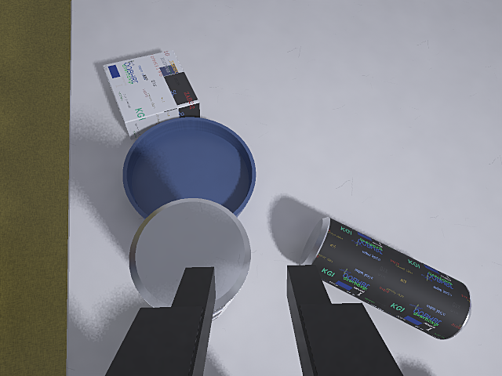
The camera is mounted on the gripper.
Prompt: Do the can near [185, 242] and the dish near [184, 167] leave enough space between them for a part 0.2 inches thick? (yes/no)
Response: yes

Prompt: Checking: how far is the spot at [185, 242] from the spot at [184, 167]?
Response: 6.4 inches

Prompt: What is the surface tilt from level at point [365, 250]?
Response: 9°

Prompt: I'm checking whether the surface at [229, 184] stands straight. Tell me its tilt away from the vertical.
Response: 90°

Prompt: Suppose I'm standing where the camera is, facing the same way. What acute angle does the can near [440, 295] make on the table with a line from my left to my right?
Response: 26°

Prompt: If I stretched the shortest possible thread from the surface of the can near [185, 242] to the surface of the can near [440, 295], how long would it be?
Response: 2.3 inches

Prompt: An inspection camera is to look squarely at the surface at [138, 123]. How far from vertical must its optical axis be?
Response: 89°

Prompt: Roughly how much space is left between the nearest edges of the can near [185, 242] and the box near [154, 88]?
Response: 5.3 inches

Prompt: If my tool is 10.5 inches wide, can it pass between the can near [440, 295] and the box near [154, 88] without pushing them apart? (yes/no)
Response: no

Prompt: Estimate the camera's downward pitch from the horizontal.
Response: 63°

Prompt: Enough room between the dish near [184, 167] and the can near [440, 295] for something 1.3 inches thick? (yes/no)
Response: yes

